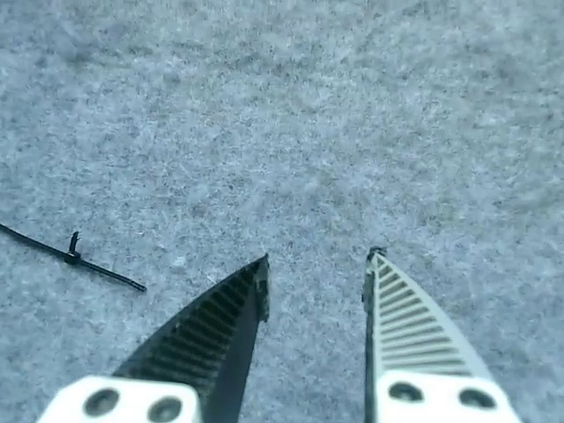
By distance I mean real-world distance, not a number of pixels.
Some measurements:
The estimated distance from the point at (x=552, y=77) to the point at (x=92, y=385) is 18.7 cm.
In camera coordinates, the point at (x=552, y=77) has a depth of 15.8 cm.
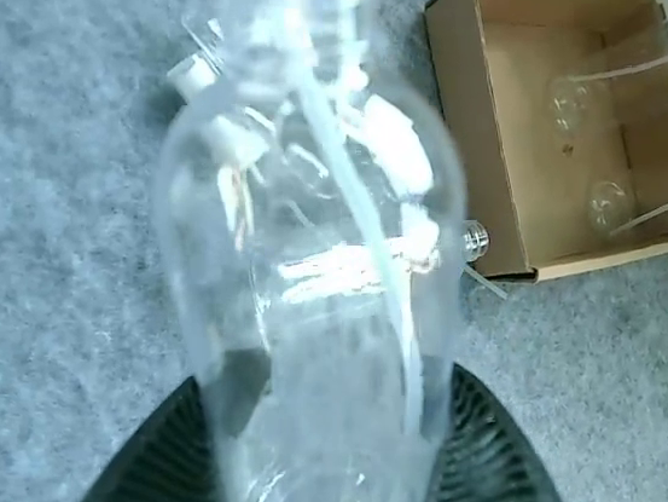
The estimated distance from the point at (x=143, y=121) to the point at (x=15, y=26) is 5.4 cm.
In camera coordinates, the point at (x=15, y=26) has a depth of 20.6 cm.
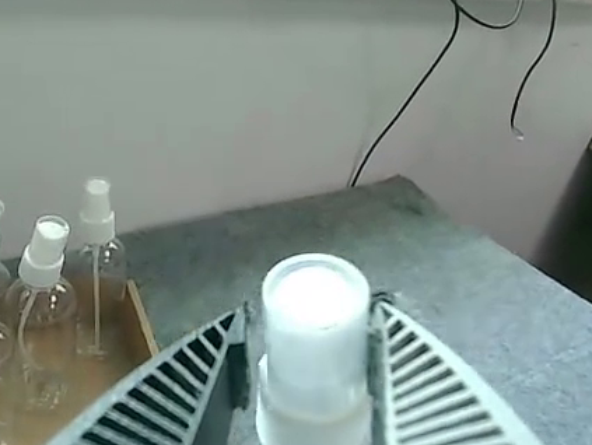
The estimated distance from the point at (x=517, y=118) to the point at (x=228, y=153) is 49.3 cm.
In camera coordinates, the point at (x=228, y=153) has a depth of 61.4 cm.
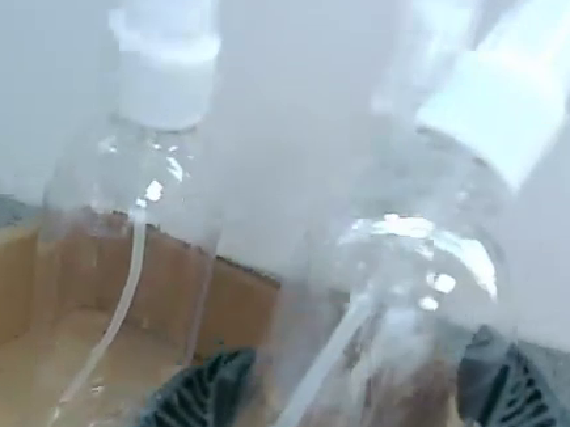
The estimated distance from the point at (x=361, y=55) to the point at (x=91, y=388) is 16.5 cm.
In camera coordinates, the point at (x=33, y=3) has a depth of 26.5 cm.
